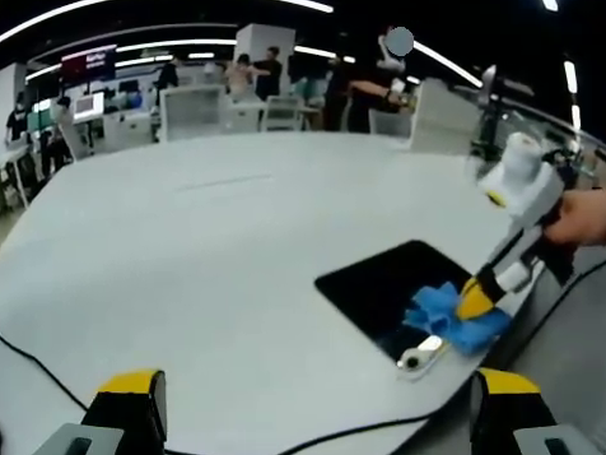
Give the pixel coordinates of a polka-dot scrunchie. No polka-dot scrunchie in view, so I can't say.
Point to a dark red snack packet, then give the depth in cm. I can't spot any dark red snack packet.
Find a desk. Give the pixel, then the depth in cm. [208, 261], 33.7 cm
